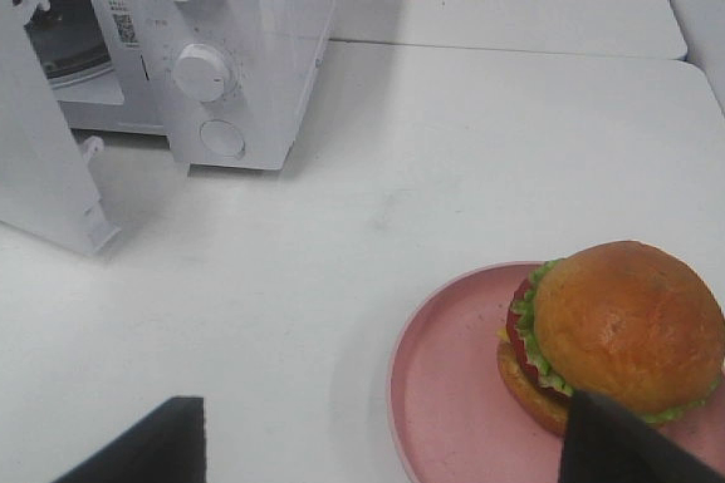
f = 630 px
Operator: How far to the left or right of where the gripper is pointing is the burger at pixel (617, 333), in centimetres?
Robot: 11.5 cm to the right.
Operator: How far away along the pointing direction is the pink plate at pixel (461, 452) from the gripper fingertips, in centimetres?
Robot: 20.9 cm.
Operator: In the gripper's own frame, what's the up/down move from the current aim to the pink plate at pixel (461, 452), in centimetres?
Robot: 15.8 cm down.
